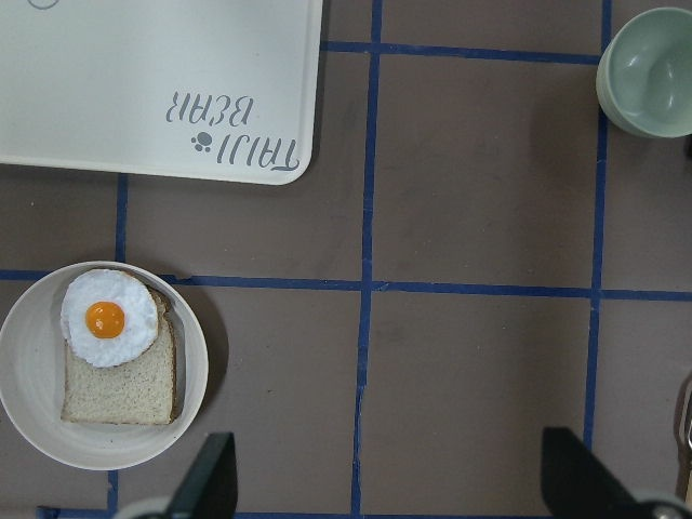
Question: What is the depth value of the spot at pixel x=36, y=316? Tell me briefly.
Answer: Maybe 48.3 cm.

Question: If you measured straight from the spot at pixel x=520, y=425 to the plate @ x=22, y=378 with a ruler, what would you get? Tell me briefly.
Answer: approx 49.7 cm

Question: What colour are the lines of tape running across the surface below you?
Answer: Dark blue

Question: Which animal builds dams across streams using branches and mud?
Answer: The beaver

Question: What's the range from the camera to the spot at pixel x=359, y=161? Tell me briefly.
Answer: Estimated at 50.4 cm.

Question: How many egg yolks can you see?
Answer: One

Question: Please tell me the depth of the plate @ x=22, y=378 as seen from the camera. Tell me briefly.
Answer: Maybe 48.3 cm.

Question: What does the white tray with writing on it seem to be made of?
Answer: Plastic, by the look of it

